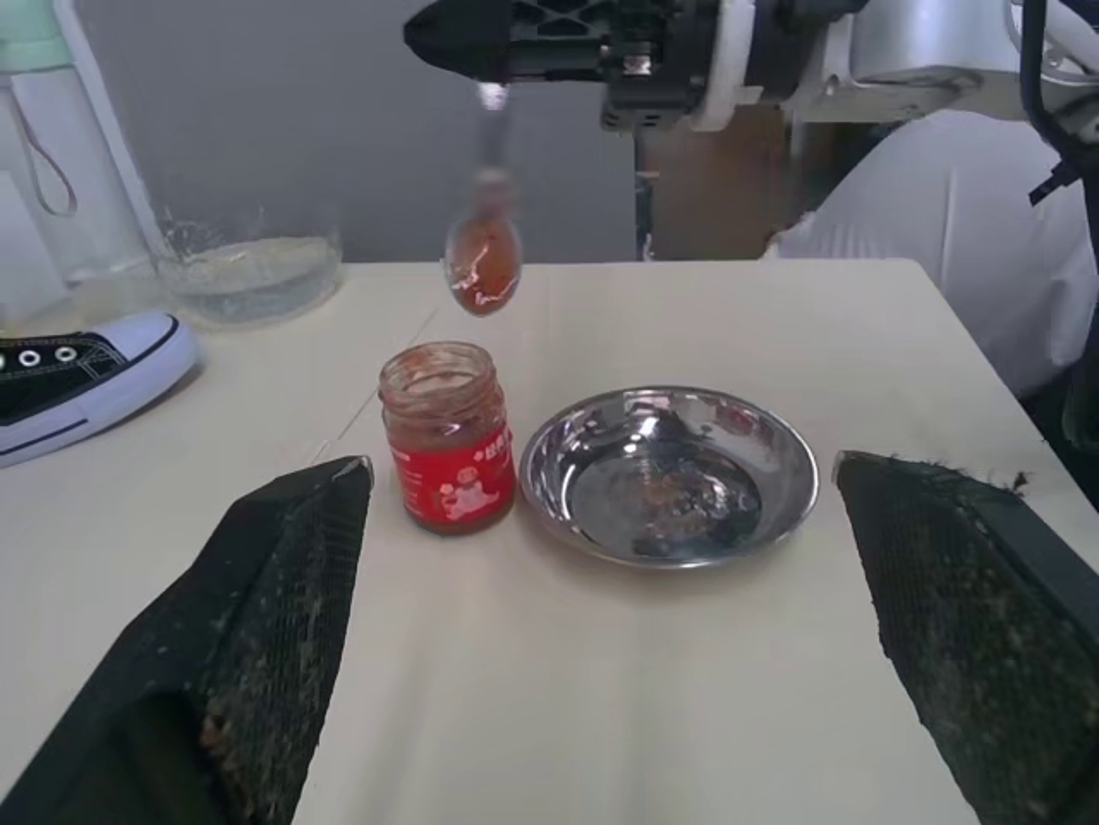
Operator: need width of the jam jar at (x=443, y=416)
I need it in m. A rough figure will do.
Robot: 0.05m
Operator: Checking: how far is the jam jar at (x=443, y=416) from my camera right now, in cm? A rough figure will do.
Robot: 30cm
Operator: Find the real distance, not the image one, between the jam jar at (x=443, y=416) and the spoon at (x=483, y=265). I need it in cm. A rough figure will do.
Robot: 9cm
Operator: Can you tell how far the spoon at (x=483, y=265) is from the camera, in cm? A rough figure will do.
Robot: 24cm
